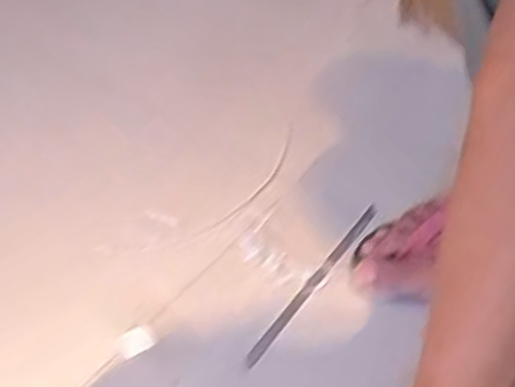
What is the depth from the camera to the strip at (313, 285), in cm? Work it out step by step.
Opposite edges: (375, 206), (246, 365)
Physical span across the line of sight ≈ 17.2 cm
Span in the image = sqrt((375 - 246)^2 + (365 - 206)^2) = 205 px
Focal length ≈ 780 px
Distance = focal length * physical span / span in the image = 780 * 17.2 / 205 = 65.4 cm
